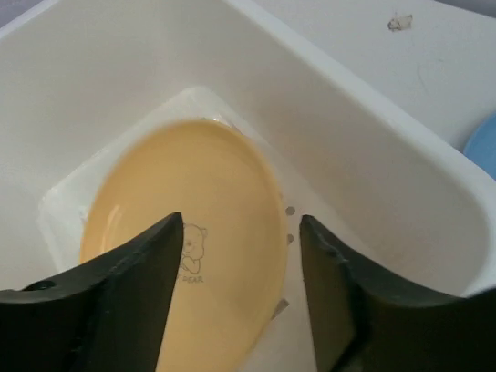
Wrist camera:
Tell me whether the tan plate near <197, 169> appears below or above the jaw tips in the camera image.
Above.

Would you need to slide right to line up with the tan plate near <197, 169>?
No.

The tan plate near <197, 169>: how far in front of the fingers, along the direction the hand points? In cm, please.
Around 9.8 centimeters.

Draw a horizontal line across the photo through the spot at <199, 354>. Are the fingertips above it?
Yes.

